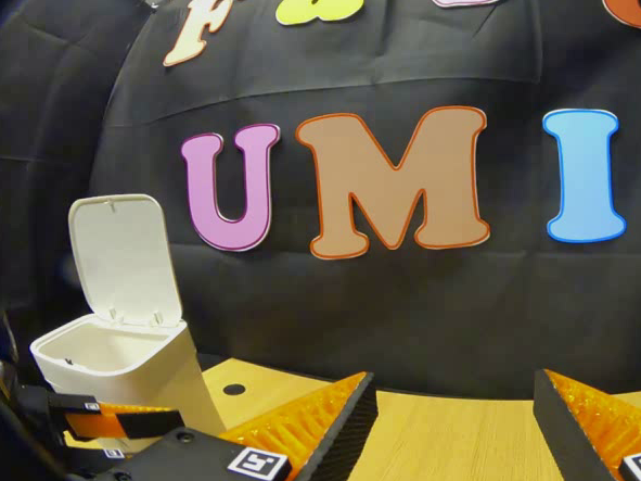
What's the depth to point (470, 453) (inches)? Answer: 17.1 inches
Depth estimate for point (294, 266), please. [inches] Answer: 30.7 inches
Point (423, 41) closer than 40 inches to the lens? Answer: yes
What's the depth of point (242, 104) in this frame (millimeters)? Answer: 797 millimeters
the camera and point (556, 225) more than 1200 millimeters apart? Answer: no
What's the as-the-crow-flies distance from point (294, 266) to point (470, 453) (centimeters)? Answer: 53.8 centimeters
